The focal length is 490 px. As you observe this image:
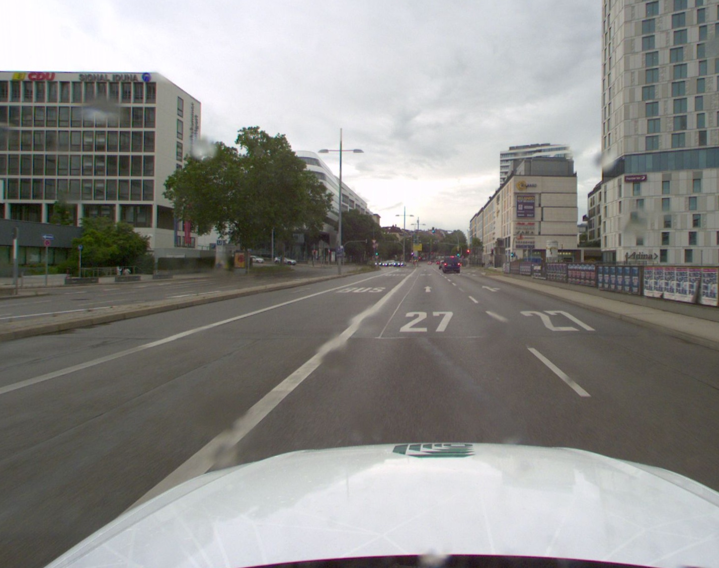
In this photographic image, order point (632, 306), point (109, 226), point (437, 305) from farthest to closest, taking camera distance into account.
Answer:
point (109, 226), point (437, 305), point (632, 306)

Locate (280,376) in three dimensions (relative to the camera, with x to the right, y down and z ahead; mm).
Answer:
(-1000, 1193, 6739)

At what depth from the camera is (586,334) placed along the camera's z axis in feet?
30.5

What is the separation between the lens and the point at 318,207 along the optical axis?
261ft

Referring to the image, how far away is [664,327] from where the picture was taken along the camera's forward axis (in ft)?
30.9

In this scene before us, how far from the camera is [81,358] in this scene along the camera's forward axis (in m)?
8.54

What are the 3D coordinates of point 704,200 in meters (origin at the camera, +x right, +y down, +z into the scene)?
(56.36, -13.36, 72.08)

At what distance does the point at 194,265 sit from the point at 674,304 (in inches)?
2195

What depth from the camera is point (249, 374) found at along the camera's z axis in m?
7.00

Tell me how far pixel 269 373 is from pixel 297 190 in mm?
52385

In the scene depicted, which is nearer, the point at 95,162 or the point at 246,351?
the point at 246,351

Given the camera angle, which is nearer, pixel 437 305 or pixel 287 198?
pixel 437 305

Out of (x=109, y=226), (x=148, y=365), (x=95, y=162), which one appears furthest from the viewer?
(x=95, y=162)

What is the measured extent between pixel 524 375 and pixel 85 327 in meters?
10.6

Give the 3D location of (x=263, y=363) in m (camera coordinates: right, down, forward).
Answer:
(-1.39, 1.18, 7.77)

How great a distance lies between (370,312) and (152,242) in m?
63.2

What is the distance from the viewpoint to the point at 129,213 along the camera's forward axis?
241 feet

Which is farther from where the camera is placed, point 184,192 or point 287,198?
point 287,198

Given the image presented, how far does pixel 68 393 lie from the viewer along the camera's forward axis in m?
6.35

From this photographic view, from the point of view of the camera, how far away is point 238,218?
55.6 m

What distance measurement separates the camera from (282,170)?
55491 mm

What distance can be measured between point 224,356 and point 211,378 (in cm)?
159

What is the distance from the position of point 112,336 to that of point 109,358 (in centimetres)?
260
